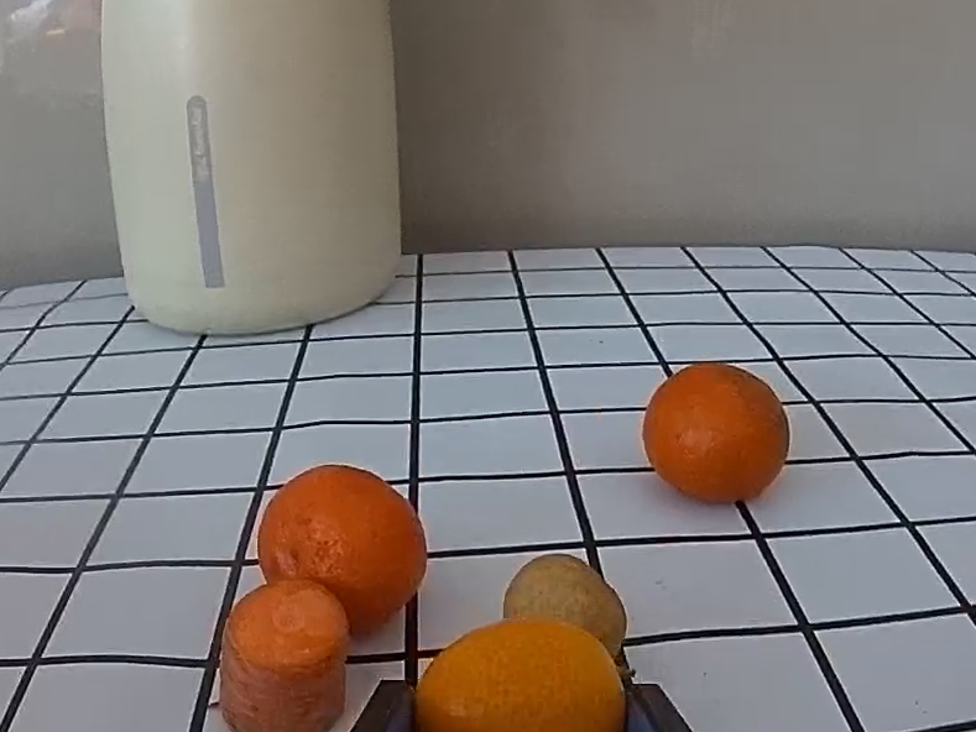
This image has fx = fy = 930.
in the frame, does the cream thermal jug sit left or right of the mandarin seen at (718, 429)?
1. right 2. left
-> 2. left
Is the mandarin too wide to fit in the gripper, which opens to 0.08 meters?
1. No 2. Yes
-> 1. No
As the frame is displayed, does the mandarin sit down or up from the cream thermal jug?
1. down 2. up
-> 1. down
